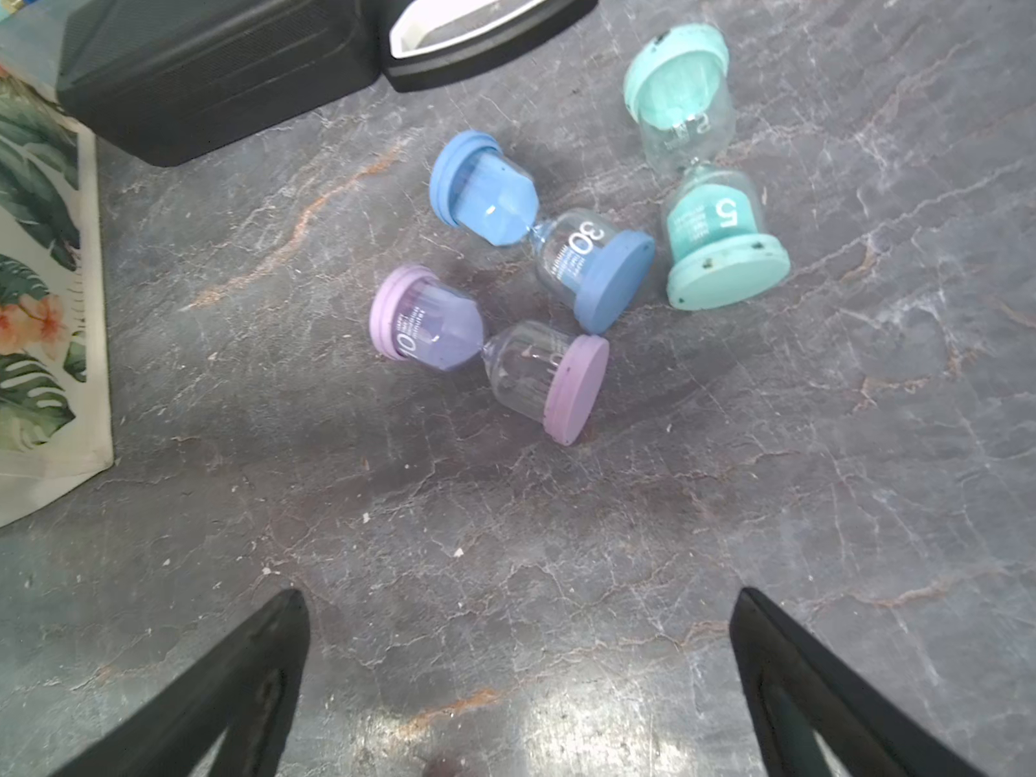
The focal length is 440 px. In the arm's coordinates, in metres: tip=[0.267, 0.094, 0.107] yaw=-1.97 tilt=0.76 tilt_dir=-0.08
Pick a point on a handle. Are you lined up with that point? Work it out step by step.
Handle: pixel (422, 66)
Going straight down, the gripper lands at: (589, 561)
Offset right in the image ~ -0.086 m
Offset up in the image ~ 0.248 m
Image right, in the arm's axes = (cos(yaw), sin(yaw)) = (cos(-1.97), sin(-1.97)) = (-0.389, -0.921)
Image up, in the arm's axes = (-sin(yaw), cos(yaw)) = (0.921, -0.389)
Move = offset right * image right + offset up * image up = -0.086 * (-0.389, -0.921) + 0.248 * (0.921, -0.389) = (0.262, -0.017) m
New position = tip + move = (0.267, 0.094) + (0.262, -0.017) = (0.529, 0.077) m
Distance to move = sqrt(0.262**2 + (-0.017)**2) = 0.263 m
Lined up (within 0.02 m)? 0.263 >= 0.02, so no
